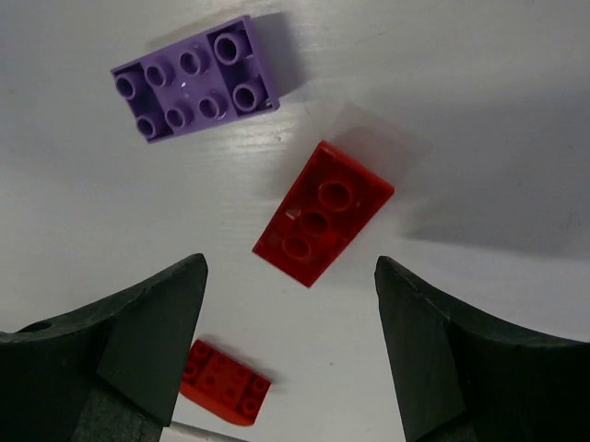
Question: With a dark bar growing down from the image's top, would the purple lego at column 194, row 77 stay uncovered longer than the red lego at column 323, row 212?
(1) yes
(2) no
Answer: (2) no

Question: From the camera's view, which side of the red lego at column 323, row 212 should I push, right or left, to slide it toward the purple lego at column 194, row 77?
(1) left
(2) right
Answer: (2) right

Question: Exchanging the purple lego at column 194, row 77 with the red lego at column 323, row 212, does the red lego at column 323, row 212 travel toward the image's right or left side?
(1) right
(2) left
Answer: (2) left

